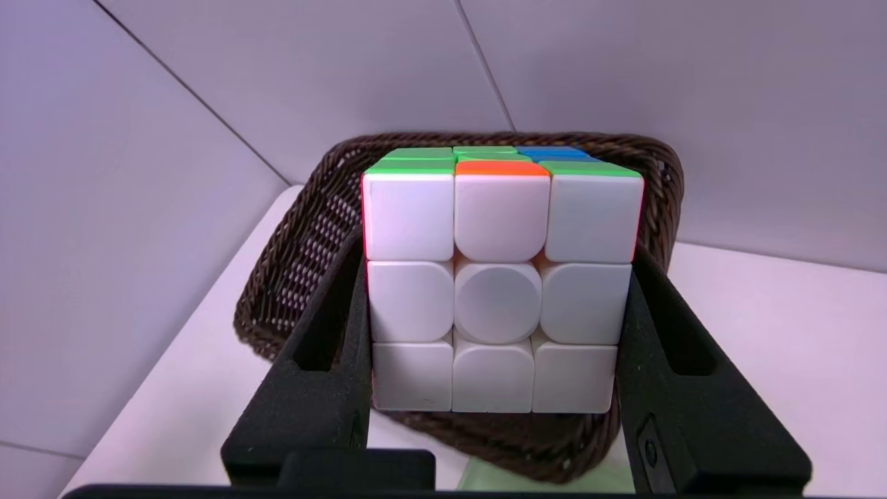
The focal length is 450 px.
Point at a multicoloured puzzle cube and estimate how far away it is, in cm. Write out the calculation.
Location: (500, 222)
Edge pixels: (368, 279), (628, 279)
Apparent span = 628 - 368 = 260 px
Actual span ≈ 5.9 cm
Depth = focal length × actual span / apparent span = 450 × 5.9 / 260 = 10.2 cm
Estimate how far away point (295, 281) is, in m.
0.386
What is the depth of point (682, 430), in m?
0.069
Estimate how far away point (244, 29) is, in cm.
36.4
